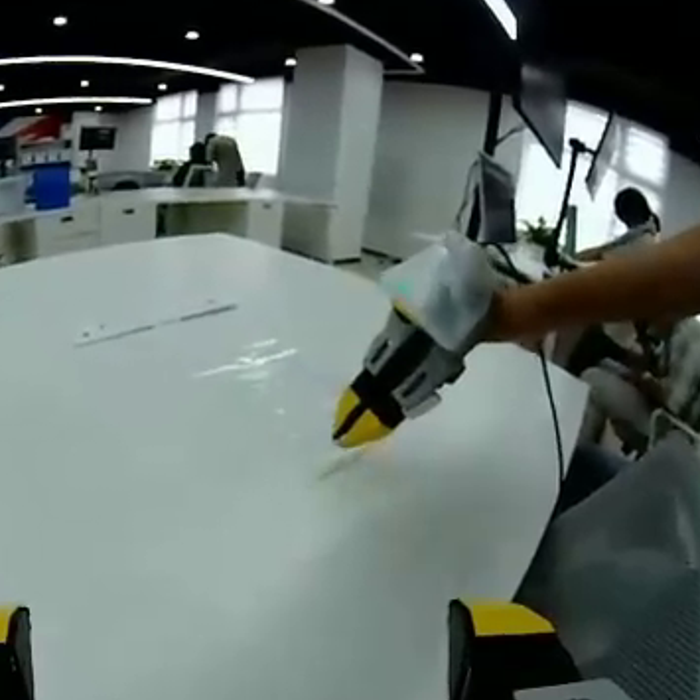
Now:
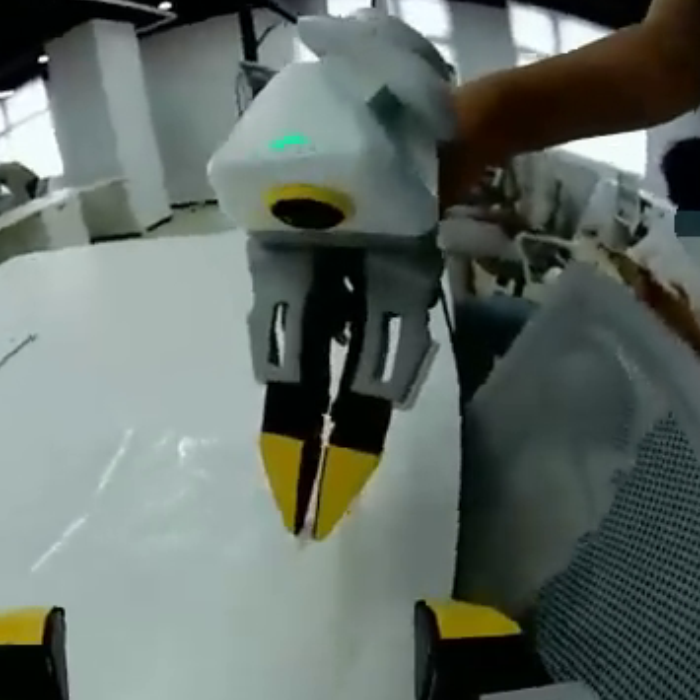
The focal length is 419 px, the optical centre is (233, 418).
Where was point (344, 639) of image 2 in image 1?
[422, 619]
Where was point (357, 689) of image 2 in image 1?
[427, 665]
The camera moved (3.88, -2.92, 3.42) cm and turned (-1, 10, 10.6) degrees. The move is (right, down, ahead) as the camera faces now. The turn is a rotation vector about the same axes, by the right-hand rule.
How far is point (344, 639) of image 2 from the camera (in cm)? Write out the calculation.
In image 1: (422, 619)
Lens distortion: too large to triangulate
Estimated depth ≈ 23.6 cm
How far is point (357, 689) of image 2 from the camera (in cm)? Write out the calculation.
In image 1: (427, 665)
Lens distortion: too large to triangulate
Estimated depth ≈ 20.6 cm
